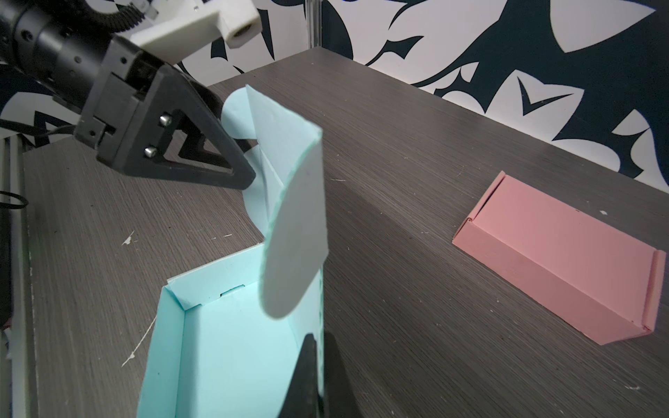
Next, the distance between the spot at column 155, row 236 and the spot at column 467, row 222. Report lengths in centimeters. Answer: roughly 38.5 centimeters
Find the distance between the spot at column 241, row 269 and the camera. Report lengths in centimeters. Answer: roughly 24.5 centimeters
Which is nearer in depth, the spot at column 214, row 295 or the spot at column 155, row 236? Answer: the spot at column 214, row 295
how far between the spot at column 214, row 295 and the spot at column 517, row 394
Report lengths in centimeters. Answer: roughly 29.2 centimeters
Compute the depth of the spot at column 519, row 231 in camera coordinates. Report lengths in centimeters. Answer: roughly 24.7 centimeters
